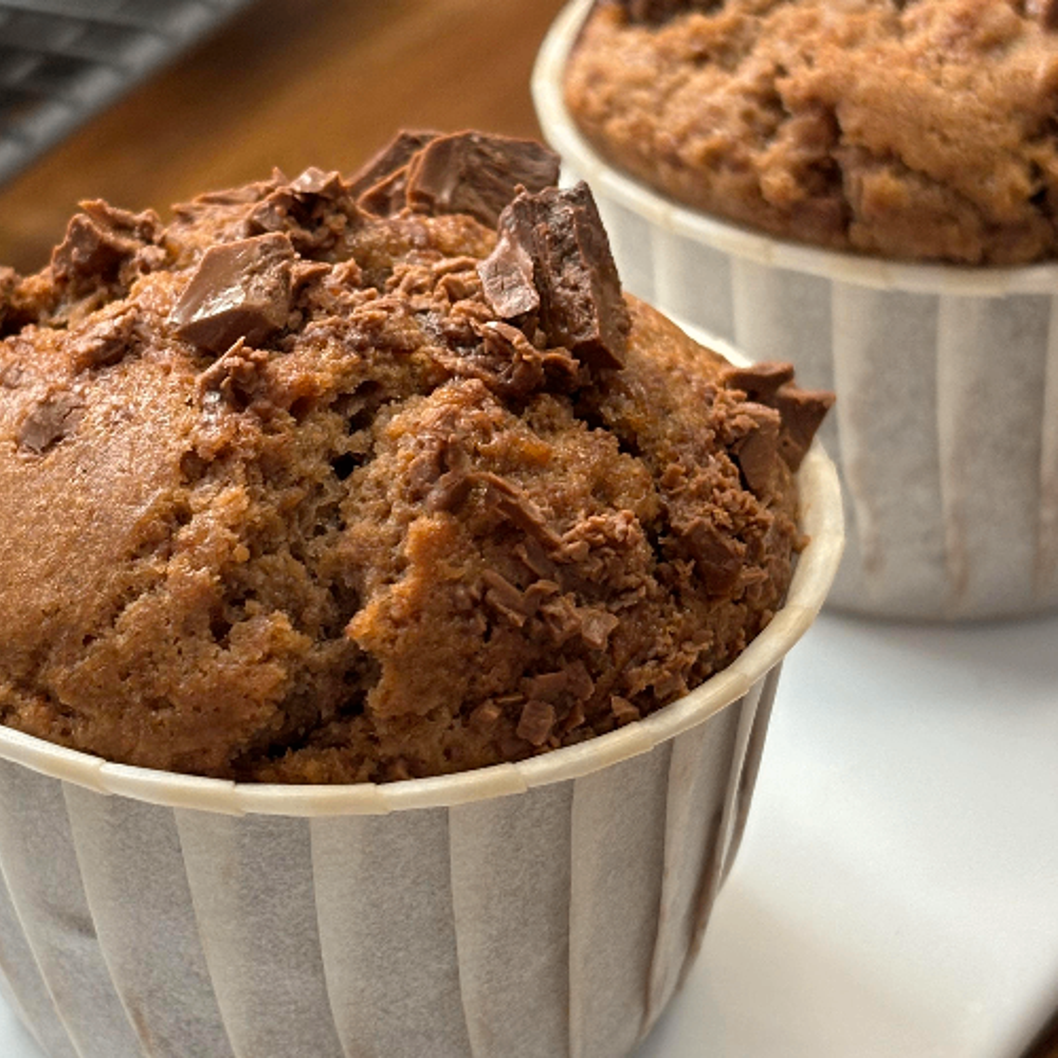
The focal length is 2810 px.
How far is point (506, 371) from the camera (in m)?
0.192
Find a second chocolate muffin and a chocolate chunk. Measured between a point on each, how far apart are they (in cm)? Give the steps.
Second chocolate muffin: at (337, 481), depth ≈ 19.1 cm
Chocolate chunk: at (563, 274), depth ≈ 19.5 cm
Difference in the image plane ≈ 2.1 cm
Depth difference = 19.5 - 19.1 = 0.4 cm
Distance = √(difference in the image plane² + depth difference²) = √(2.1² + 0.4²) = 2.1 cm
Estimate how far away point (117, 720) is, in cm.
18.5
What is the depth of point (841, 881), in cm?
22.8
